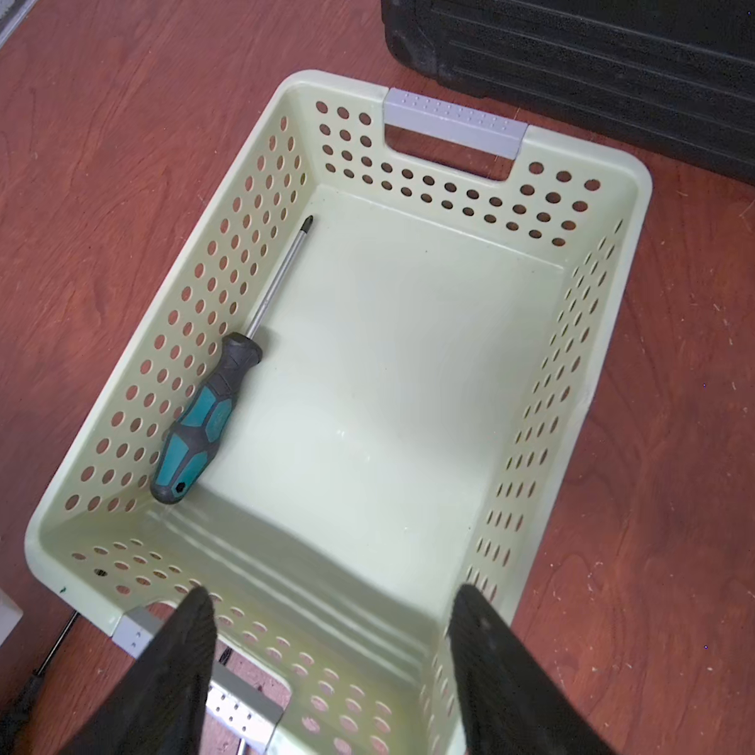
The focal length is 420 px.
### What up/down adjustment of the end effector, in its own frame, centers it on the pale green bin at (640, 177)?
up by 76 mm

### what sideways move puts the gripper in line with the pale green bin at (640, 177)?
right by 145 mm

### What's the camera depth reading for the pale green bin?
around 207 mm

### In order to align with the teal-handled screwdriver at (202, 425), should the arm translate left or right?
left

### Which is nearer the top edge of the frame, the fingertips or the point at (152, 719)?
the fingertips

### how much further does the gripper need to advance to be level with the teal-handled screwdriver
around 154 mm

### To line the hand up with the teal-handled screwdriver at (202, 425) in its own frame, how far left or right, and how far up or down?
left by 86 mm, then down by 54 mm

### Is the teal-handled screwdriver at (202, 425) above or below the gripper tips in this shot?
above

